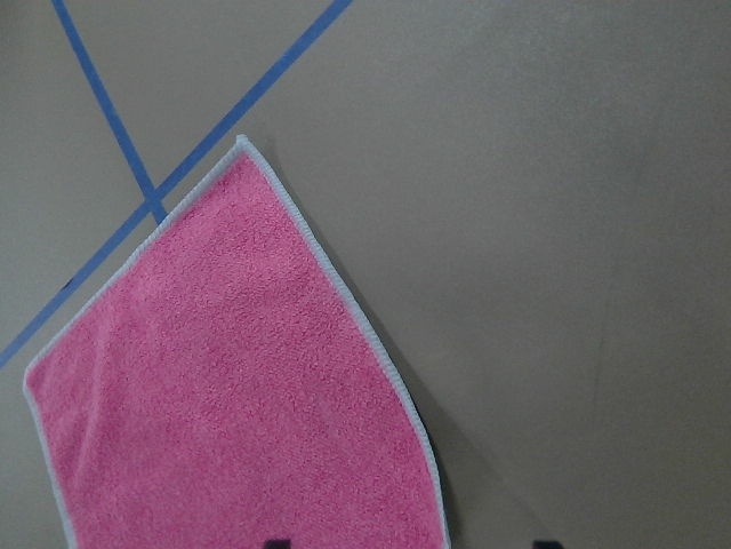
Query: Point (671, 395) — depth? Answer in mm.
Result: approximately 198 millimeters
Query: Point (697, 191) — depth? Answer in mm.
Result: approximately 203 millimeters
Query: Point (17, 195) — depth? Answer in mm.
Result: approximately 421 millimeters
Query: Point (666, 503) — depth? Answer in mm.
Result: approximately 194 millimeters
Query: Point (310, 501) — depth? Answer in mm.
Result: approximately 255 millimeters
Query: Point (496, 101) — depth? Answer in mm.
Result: approximately 247 millimeters
